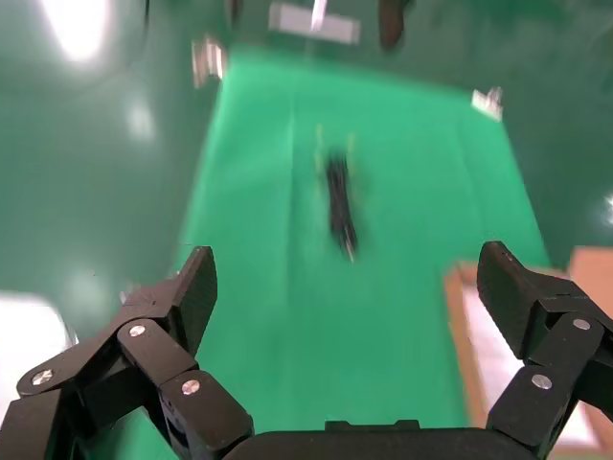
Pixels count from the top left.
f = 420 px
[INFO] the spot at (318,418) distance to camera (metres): 0.464
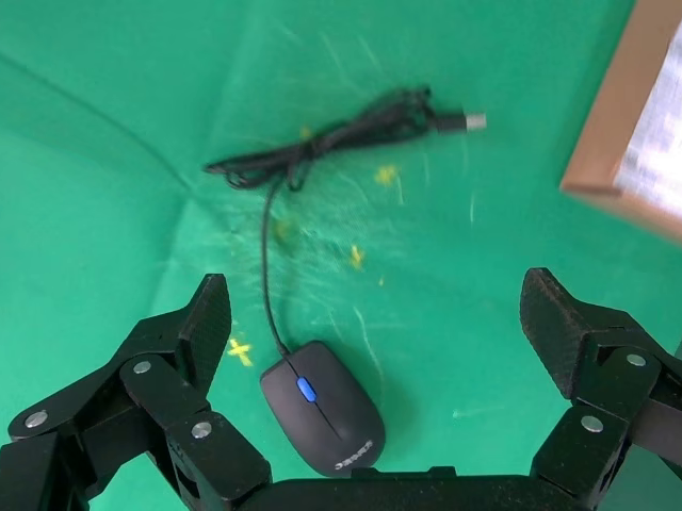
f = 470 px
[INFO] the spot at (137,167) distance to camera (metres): 0.266
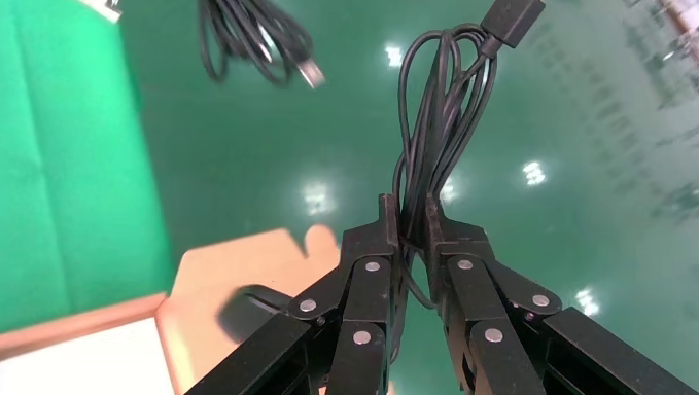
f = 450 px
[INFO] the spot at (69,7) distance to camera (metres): 0.672
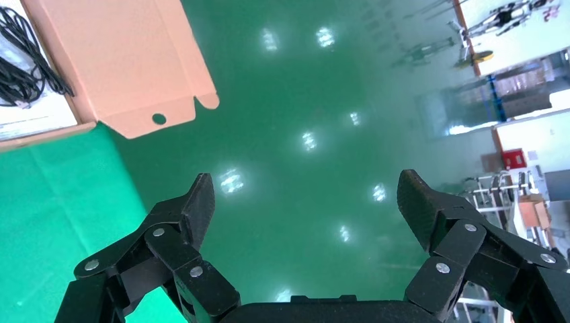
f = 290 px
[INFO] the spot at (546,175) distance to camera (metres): 3.851
